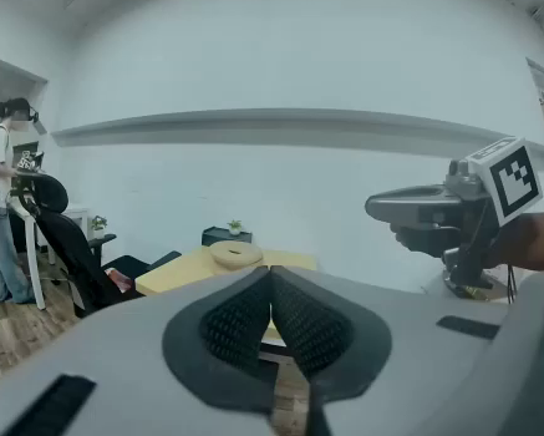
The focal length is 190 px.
Question: Estimate the depth separation of pixel (183, 23) relative to pixel (310, 351).
A) 64.2 inches B) 140.1 inches C) 29.4 inches
Answer: C) 29.4 inches

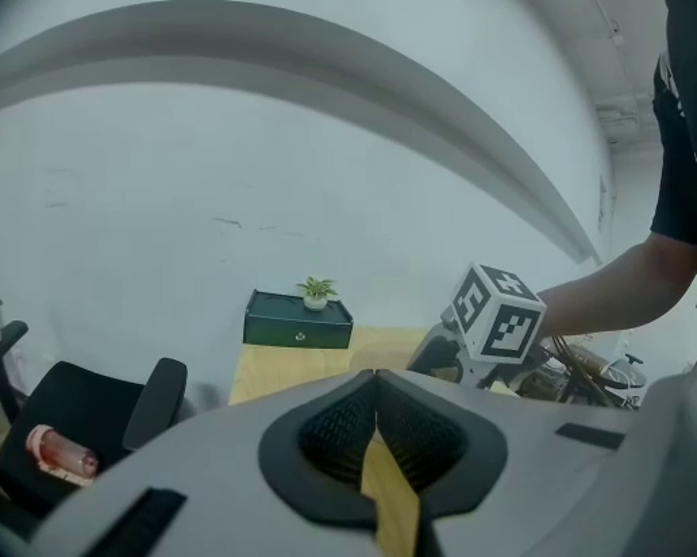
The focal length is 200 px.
Question: Estimate the depth separation of pixel (407, 214) relative to pixel (434, 440).
A) 21.8 inches B) 33.6 inches
Answer: A) 21.8 inches

